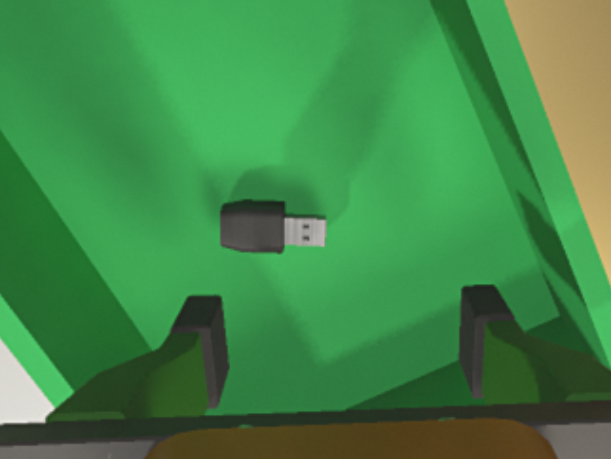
Seen from the camera, the plug seen at (x=268, y=226) lies at a depth of 6.6 inches.
The point at (x=213, y=61) has a depth from the camera of 6.5 inches.
The camera sees the tray seen at (x=209, y=84) at a depth of 6.5 inches.
